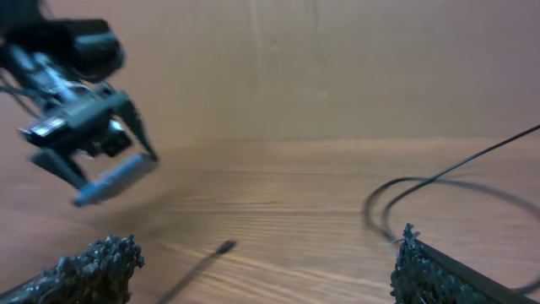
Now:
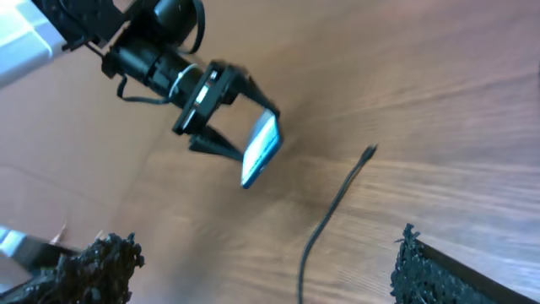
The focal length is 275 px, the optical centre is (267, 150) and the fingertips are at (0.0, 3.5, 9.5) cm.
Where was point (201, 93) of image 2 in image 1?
[79, 106]
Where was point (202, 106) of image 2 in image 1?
[74, 117]
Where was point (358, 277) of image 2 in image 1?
out of view
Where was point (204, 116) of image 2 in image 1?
[72, 130]
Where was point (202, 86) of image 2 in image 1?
[85, 101]
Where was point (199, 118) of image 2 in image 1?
[66, 132]
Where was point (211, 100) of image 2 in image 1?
[88, 114]
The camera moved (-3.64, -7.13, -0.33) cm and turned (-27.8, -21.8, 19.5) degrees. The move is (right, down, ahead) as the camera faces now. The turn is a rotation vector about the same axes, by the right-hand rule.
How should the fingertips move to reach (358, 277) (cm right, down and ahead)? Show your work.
Same point in image 1: out of view, so can't triangulate
Depth by eye: about 30.8 cm
Right of the camera = (x - centre x) * depth / focal length = (358 - 267) * 30.8 / 275 = 10.2 cm
Down from the camera = (y - centre y) * depth / focal length = (277 - 150) * 30.8 / 275 = 14.2 cm
From the fingertips = (right, down, depth) - fingertips = (10.2, 14.2, 30.8) - (0.0, 3.5, 9.5) = (10.2, 10.7, 21.3) cm
Would the fingertips close on that exact spot? no
